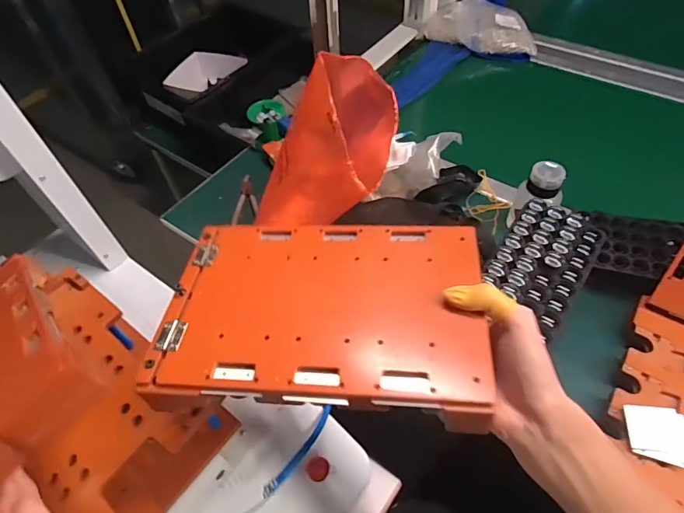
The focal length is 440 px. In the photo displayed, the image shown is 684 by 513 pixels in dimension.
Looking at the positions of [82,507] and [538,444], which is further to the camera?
[82,507]

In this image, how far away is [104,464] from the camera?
40.6 cm

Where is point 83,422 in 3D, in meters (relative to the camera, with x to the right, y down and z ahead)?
(-0.252, 0.162, 0.427)

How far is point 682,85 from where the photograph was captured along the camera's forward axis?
93.2 centimetres

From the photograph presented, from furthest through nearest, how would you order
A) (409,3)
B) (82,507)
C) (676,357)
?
(409,3)
(676,357)
(82,507)

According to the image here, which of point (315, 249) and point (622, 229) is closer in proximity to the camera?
point (315, 249)

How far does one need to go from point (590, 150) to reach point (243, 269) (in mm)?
1419

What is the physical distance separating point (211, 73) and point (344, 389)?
4.656ft

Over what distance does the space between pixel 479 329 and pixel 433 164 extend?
364 mm

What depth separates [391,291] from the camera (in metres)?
0.343

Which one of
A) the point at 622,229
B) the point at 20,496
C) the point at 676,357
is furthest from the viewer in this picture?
the point at 622,229

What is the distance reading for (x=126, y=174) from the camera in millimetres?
1837

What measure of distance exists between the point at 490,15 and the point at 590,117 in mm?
535

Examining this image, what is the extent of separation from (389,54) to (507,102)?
72.6 cm

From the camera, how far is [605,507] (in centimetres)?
32.2

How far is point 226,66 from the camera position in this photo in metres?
1.460

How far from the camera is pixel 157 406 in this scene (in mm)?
421

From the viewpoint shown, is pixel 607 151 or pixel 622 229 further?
pixel 607 151

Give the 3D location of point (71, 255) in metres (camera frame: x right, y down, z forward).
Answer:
(-0.484, -0.002, 0.785)

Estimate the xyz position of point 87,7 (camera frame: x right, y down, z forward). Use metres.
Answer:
(-0.881, -0.862, 1.516)

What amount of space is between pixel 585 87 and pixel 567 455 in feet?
4.253

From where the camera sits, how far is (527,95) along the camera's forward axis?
4.929 ft

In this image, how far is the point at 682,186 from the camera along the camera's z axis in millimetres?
1136
